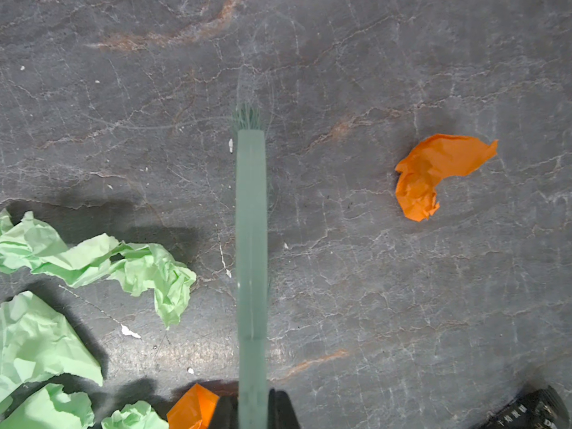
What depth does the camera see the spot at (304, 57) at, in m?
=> 0.234 metres or so.
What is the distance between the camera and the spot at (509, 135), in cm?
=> That's 28.0 centimetres.
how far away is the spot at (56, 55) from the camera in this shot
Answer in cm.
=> Maybe 19.2 centimetres.
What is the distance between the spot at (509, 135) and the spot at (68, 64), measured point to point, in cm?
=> Roughly 34.0 centimetres in a straight line.
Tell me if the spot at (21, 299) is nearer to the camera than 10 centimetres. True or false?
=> false
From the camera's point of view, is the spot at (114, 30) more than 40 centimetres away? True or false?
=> false
